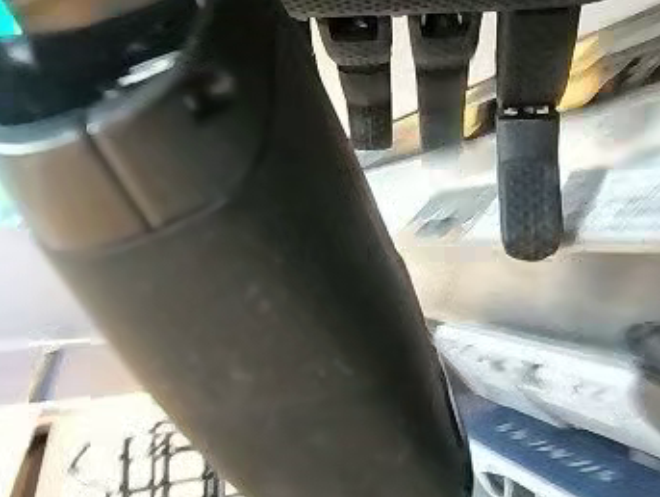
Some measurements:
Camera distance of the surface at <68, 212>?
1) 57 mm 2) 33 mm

1

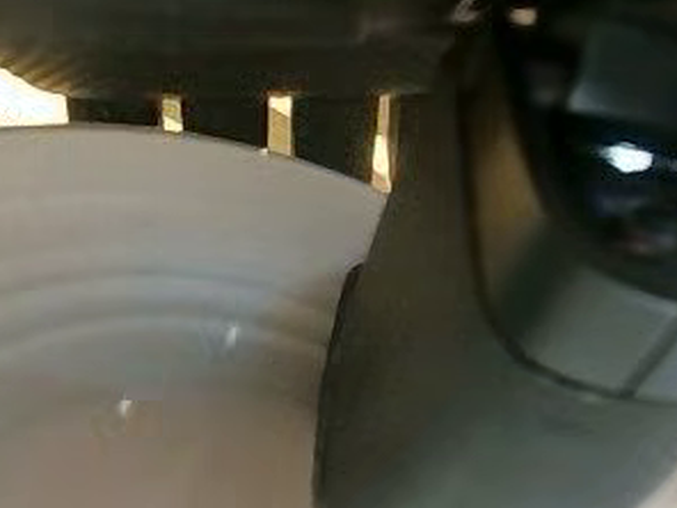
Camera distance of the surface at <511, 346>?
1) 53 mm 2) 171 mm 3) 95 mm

1

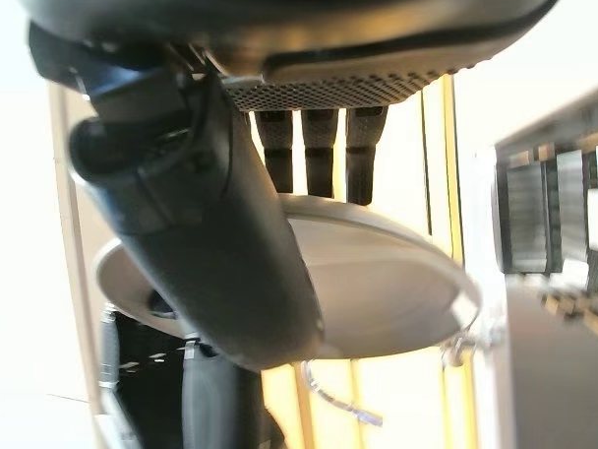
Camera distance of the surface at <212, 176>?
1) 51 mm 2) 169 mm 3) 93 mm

1

